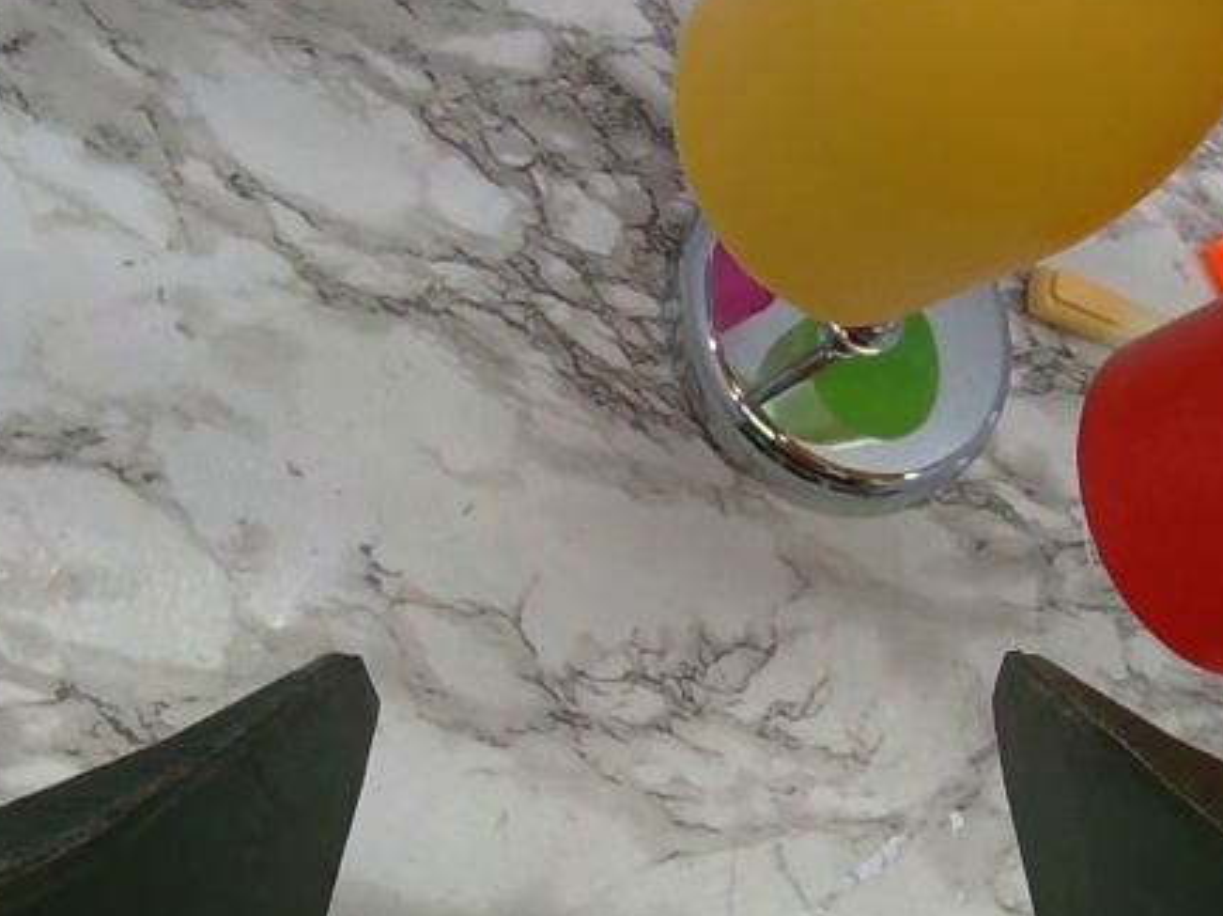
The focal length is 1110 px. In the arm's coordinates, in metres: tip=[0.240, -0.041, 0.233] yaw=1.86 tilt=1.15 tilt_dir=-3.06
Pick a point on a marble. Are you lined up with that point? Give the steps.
Marble: at (257, 212)
Going straight down, the gripper lands at: (415, 748)
Gap right in the picture ≈ -0.062 m
Gap up in the picture ≈ 0.171 m
Picture right, in the arm's axes = (cos(yaw), sin(yaw)) = (cos(1.86), sin(1.86)) = (-0.285, 0.958)
Picture up, in the arm's axes = (-sin(yaw), cos(yaw)) = (-0.958, -0.285)
Move = gap right × picture right + gap up × picture up = -0.062 × (-0.285, 0.958) + 0.171 × (-0.958, -0.285) = (-0.146, -0.108) m
Target = tip + move = (0.240, -0.041) + (-0.146, -0.108) = (0.094, -0.149) m
Length of the move = √((-0.146)² + (-0.108)²) = 0.182 m
Lined up (within 0.02 m)? 0.182 ≥ 0.02, so no
